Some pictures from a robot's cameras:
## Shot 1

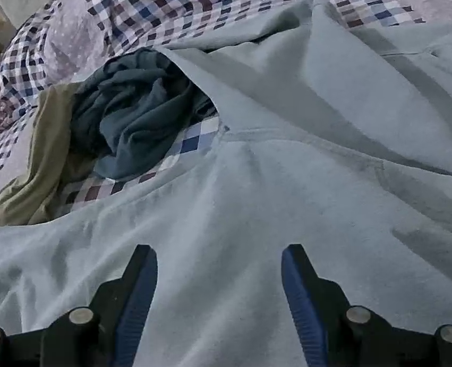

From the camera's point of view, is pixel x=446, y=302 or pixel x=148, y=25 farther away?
Pixel x=148, y=25
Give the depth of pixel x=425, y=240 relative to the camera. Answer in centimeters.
Roughly 17.3 centimeters
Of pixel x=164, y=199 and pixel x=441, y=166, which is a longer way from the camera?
Pixel x=164, y=199
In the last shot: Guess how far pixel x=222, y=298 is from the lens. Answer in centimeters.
Roughly 22.8 centimeters
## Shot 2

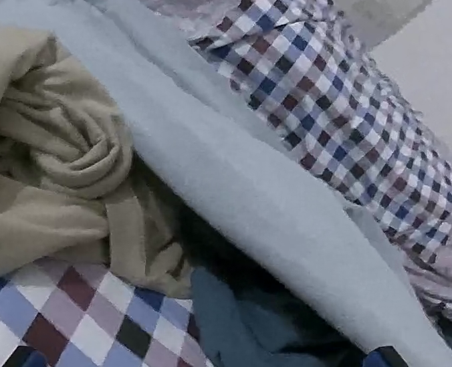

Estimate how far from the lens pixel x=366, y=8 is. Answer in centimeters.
Roughly 106.2 centimeters
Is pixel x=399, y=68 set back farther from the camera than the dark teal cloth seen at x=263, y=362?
Yes
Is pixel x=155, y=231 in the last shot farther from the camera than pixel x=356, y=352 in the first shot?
Yes
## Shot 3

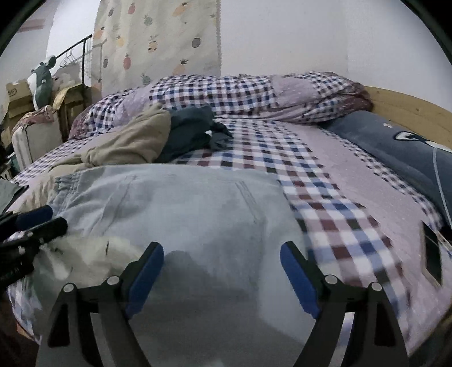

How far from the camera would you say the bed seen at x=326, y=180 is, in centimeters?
Roughly 35.8 centimeters
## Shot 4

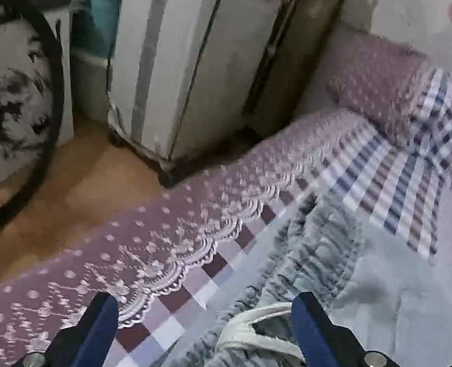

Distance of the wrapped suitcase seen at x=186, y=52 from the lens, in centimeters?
Roughly 80.2 centimeters
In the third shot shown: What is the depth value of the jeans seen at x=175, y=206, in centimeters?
Roughly 17.0 centimeters
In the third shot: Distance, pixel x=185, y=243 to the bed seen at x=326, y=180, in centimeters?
Roughly 35.1 centimeters
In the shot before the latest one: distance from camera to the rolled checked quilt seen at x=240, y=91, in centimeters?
Roughly 80.6 centimeters
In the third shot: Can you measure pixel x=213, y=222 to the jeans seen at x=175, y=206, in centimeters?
Roughly 4.4 centimeters
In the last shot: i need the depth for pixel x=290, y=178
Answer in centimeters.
Roughly 40.8 centimeters
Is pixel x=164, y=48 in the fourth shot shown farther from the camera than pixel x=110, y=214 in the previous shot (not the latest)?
Yes
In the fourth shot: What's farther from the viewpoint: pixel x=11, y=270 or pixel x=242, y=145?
Pixel x=242, y=145
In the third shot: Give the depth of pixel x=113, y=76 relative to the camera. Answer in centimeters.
Roughly 108.5 centimeters
